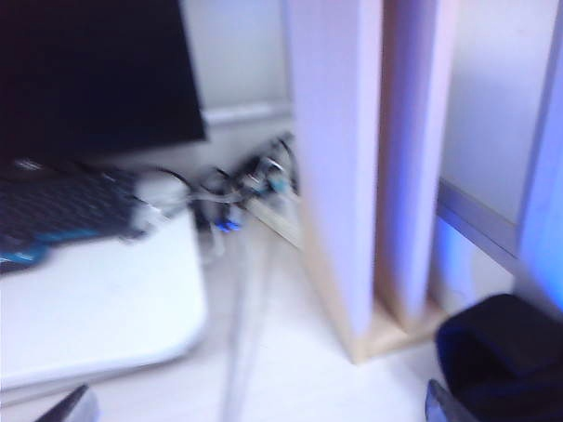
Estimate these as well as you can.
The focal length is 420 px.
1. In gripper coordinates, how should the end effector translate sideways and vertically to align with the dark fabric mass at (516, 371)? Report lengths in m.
The gripper should go 0.159 meters to the right and 0.170 meters down.
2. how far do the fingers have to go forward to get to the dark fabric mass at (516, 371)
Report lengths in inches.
It's 5.7 inches.
